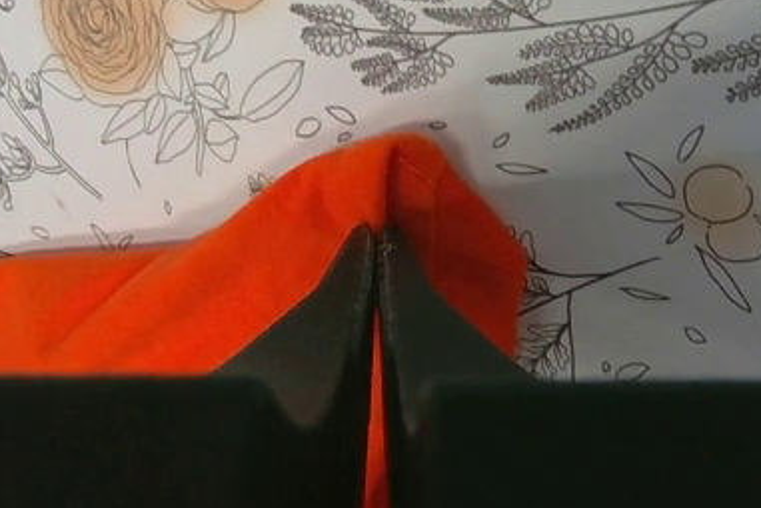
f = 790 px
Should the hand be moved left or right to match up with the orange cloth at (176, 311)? left
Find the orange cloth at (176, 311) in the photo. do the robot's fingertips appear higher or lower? higher
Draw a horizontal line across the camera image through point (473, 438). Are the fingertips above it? yes
